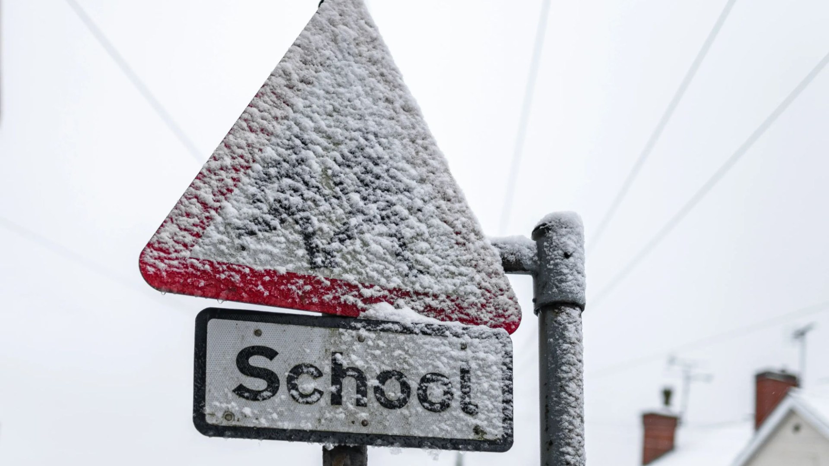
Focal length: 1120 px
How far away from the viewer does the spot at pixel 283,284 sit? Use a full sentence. Measured from the camera, the spot at pixel 283,284 is 1.71 m away.
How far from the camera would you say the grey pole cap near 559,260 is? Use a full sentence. The distance from the camera to the grey pole cap near 559,260 comes out to 1.94 m.
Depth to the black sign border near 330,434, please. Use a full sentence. From where the picture was taken, the black sign border near 330,434 is about 1.69 m away.
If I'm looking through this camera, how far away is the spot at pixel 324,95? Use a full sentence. In camera coordinates, the spot at pixel 324,95 has a depth of 1.83 m.
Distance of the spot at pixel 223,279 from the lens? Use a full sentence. From the lens, the spot at pixel 223,279 is about 1.69 m away.
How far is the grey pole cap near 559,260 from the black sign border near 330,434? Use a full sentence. Measured point to point, the grey pole cap near 559,260 and the black sign border near 330,434 are 0.52 m apart.
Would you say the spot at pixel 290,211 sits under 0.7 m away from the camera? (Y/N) N.
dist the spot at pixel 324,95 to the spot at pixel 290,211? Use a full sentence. The straight-line distance between the spot at pixel 324,95 and the spot at pixel 290,211 is 0.22 m.
